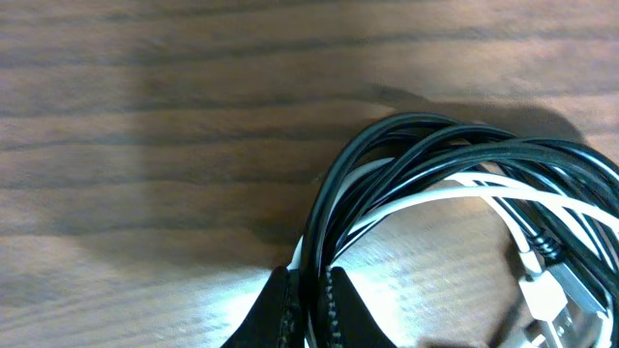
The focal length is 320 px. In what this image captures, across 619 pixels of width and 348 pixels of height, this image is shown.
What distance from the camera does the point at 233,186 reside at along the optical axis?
9.9 cm

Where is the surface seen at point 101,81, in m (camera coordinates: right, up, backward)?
(-0.060, 0.026, -0.088)

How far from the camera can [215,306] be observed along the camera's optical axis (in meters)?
0.106

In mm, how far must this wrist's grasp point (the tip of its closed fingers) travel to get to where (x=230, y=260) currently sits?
28

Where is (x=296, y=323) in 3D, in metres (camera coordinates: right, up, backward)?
(-0.004, -0.040, -0.085)

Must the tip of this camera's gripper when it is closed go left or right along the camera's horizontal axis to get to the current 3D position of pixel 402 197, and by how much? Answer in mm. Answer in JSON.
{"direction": "right", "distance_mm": 29}

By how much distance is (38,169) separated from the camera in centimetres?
9.1

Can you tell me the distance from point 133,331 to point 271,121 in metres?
0.084

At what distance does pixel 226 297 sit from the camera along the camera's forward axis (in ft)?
0.347

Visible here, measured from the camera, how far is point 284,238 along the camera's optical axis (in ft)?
0.342

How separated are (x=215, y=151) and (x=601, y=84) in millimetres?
132

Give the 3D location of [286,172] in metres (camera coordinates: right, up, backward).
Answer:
(-0.008, 0.001, -0.100)

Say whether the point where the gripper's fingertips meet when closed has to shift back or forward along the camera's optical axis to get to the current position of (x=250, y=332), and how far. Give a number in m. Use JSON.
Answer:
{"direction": "back", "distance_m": 0.036}

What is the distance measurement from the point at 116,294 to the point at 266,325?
6.8 centimetres

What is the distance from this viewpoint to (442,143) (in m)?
0.096

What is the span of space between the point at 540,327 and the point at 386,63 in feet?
0.384

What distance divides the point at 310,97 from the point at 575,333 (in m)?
0.129

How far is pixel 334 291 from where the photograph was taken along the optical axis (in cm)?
7.7

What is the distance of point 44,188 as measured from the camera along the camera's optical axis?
92mm

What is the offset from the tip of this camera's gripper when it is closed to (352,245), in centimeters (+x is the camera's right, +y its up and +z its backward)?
(1.5, 1.0, -1.2)

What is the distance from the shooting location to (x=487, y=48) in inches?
3.95

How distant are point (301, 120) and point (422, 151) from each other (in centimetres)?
3.8

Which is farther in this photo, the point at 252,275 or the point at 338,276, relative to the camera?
the point at 252,275
